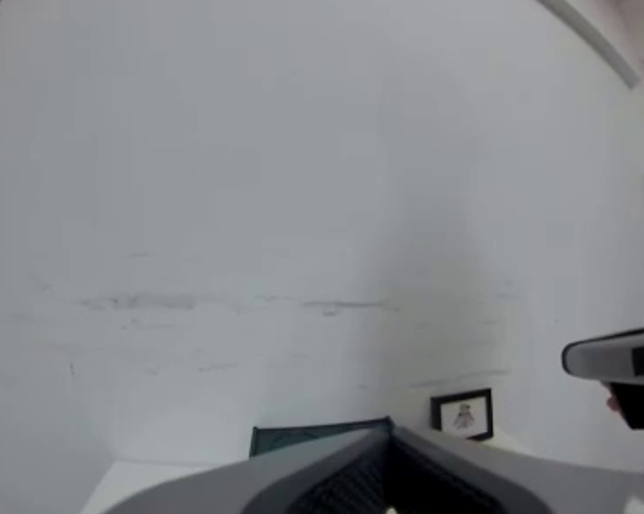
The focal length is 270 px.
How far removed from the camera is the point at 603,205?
1.822 feet

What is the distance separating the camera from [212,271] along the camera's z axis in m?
0.394

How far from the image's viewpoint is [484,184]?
47.5 cm

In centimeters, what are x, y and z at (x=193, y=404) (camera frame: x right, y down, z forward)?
(-21.2, 22.1, 37.5)

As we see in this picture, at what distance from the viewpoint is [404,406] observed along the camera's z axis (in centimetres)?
42.4

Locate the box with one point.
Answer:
(310, 434)

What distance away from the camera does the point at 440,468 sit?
0.063 meters

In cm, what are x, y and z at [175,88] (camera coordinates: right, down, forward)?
(-24.1, -27.4, 39.7)

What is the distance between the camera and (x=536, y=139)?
51.2cm

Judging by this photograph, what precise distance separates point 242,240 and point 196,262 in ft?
0.243

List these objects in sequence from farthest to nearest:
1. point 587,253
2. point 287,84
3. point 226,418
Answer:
point 587,253, point 287,84, point 226,418

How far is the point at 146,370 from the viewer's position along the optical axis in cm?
36.8

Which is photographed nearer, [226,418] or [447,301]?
[226,418]

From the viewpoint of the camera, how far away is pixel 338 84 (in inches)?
17.21

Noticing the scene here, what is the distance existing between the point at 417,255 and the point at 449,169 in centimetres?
17.9

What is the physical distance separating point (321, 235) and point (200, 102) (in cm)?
28.8

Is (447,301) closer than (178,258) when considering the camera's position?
No

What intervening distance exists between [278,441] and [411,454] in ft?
1.184
